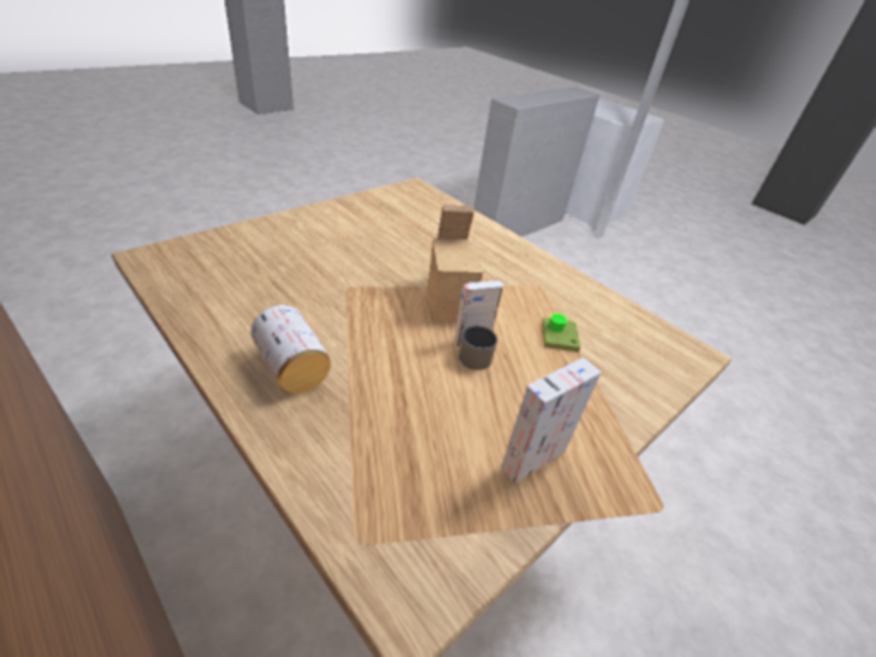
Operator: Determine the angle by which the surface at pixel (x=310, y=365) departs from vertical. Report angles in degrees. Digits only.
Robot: 0
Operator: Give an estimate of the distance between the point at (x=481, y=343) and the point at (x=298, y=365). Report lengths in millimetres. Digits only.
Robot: 280
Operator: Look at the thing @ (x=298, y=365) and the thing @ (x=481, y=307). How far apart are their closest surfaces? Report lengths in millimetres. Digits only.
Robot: 199
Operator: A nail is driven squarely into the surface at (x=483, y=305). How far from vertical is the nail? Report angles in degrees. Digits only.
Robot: 90
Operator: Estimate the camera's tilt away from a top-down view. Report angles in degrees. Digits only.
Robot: 50
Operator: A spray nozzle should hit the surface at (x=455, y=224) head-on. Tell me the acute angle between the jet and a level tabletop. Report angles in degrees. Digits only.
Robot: 14
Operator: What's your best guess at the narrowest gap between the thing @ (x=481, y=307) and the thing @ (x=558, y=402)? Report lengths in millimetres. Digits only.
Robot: 192
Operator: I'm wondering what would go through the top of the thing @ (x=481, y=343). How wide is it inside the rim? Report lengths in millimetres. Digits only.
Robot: 50
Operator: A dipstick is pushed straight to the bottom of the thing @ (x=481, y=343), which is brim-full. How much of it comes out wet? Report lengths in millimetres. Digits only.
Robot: 41
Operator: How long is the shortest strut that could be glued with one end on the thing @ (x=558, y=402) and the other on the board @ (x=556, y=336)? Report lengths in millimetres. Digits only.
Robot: 180
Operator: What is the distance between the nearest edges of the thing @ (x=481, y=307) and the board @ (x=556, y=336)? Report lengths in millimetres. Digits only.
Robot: 87
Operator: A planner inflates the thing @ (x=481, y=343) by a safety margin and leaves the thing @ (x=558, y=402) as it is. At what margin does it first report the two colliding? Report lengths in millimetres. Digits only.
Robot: 141
